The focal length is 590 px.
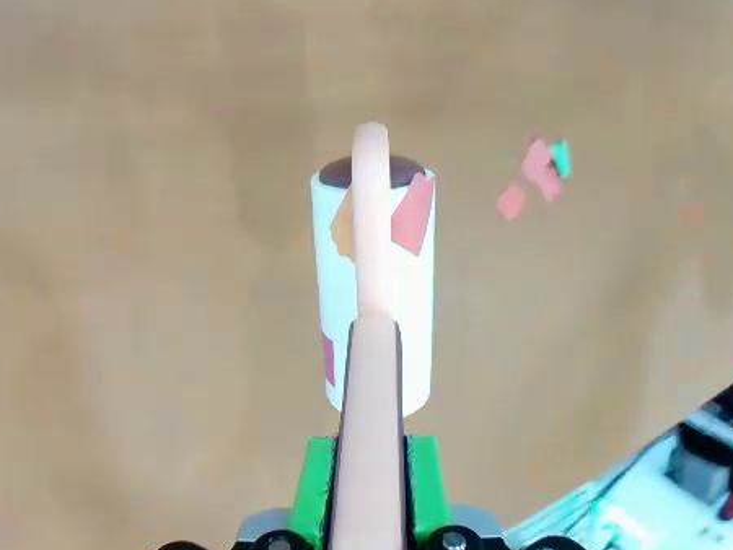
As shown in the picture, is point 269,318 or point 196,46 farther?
point 269,318

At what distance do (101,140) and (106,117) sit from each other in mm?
12

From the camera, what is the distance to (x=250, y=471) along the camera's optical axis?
0.377m

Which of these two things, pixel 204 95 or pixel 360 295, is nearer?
pixel 360 295

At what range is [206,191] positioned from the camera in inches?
12.37

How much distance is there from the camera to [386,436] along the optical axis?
0.437 ft

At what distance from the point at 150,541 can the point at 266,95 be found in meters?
0.292

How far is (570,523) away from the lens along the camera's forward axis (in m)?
0.803

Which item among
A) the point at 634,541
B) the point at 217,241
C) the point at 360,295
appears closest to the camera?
the point at 360,295

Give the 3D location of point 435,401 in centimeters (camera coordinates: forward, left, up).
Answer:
(44.8, -5.4, -9.7)

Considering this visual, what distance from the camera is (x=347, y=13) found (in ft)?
1.068

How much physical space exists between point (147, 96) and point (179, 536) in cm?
27.9

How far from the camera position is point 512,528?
0.567m

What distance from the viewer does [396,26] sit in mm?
344

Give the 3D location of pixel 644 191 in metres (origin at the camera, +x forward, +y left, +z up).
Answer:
(0.529, -0.269, 0.085)

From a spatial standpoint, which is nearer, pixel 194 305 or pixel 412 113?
pixel 194 305

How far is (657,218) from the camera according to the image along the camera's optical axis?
21.85 inches

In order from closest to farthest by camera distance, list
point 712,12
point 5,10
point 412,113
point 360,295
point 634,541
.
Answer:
1. point 360,295
2. point 5,10
3. point 412,113
4. point 712,12
5. point 634,541

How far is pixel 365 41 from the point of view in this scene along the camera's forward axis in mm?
336

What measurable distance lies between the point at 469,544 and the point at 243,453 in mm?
296

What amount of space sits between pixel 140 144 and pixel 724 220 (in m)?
0.672

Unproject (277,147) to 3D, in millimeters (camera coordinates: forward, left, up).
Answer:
(330, 50, 73)

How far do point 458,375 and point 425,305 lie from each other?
260 mm
